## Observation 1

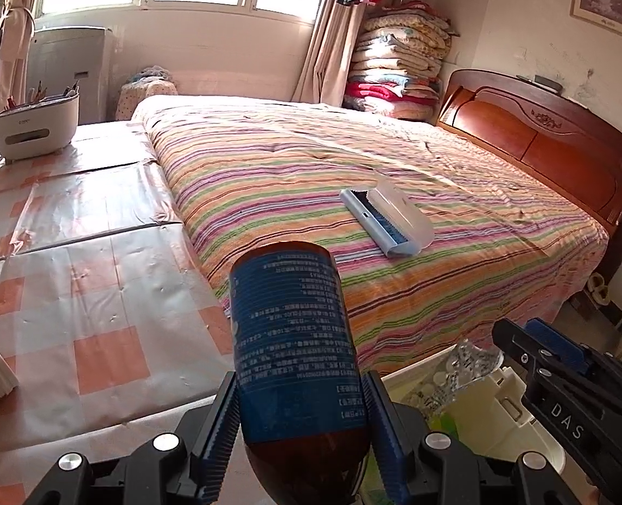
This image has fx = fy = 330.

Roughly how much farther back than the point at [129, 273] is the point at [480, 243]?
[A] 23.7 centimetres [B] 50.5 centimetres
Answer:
A
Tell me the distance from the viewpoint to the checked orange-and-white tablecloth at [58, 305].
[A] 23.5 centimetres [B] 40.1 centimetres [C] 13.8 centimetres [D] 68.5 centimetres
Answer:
A
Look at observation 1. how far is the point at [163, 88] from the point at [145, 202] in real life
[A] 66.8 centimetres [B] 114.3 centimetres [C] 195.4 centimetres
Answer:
C
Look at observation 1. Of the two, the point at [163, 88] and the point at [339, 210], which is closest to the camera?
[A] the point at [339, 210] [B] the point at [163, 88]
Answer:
A
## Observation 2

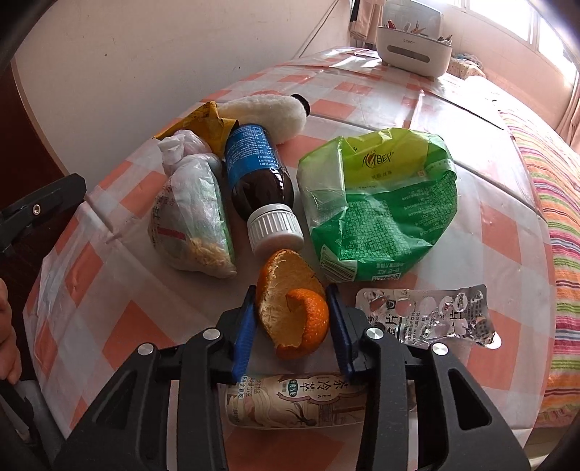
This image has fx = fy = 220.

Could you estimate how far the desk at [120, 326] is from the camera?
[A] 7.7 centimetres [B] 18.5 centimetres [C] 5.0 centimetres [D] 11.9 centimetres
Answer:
D
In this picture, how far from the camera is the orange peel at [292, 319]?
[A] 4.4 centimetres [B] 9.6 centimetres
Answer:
B
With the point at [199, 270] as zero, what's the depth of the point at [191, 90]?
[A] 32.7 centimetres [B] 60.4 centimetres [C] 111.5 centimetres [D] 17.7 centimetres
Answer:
A
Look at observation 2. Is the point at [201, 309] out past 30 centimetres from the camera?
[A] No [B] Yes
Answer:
A
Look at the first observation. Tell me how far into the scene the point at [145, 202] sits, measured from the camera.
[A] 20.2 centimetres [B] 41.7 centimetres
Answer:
B
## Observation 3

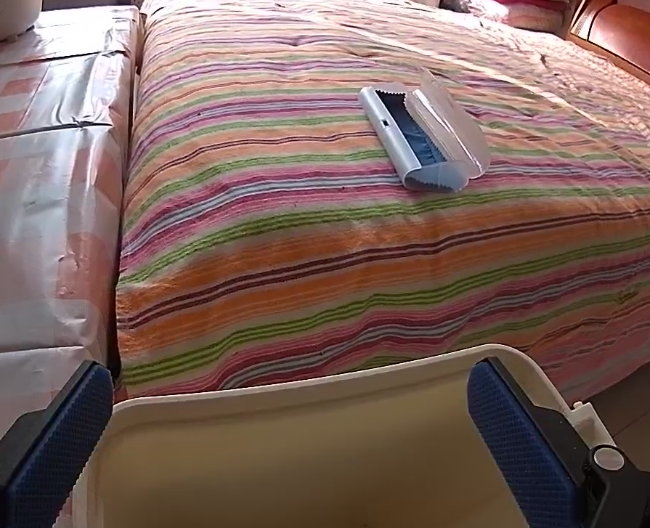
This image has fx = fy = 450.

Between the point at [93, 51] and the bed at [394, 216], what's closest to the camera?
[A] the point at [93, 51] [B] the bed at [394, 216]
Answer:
B
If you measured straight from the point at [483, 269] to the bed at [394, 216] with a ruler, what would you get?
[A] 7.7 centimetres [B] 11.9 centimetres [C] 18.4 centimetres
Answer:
A
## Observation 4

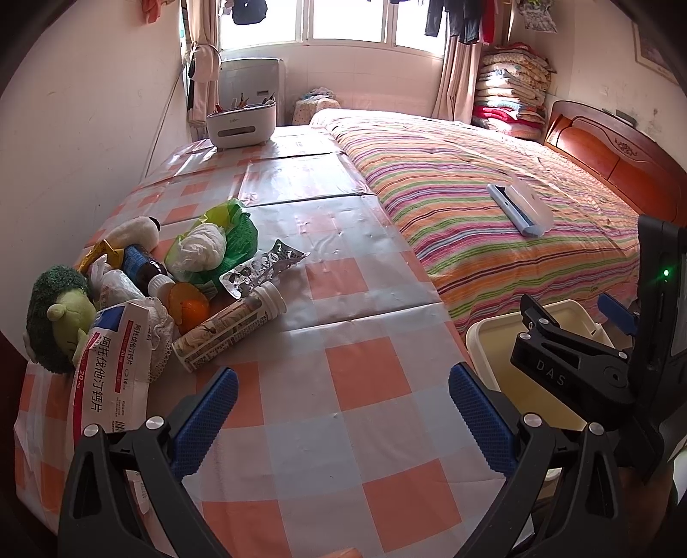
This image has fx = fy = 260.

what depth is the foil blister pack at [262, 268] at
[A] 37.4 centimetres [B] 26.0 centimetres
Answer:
B
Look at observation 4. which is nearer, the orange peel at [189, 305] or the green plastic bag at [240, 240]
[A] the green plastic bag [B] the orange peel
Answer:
B
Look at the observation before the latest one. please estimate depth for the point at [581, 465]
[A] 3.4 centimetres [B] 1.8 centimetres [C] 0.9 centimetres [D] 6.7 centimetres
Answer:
D
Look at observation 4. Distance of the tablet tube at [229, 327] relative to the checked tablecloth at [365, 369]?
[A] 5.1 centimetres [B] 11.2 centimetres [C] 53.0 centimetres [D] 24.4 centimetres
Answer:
B
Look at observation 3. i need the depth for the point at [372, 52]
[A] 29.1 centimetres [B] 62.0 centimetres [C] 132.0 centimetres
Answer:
B
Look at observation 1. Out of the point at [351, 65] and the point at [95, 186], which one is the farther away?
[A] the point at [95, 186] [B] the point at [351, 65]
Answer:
B
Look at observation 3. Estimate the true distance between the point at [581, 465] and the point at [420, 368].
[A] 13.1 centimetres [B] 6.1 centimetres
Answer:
A
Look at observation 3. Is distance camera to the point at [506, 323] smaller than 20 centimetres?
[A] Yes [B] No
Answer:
B
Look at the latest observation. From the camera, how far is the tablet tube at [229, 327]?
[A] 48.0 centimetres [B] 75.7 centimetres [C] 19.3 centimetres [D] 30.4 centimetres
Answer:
C
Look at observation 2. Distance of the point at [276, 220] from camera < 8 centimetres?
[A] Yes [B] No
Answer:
B
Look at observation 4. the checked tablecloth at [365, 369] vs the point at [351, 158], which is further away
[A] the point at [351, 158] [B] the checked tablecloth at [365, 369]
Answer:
A
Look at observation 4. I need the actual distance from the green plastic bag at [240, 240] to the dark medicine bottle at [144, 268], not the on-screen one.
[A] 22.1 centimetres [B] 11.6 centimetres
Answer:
B
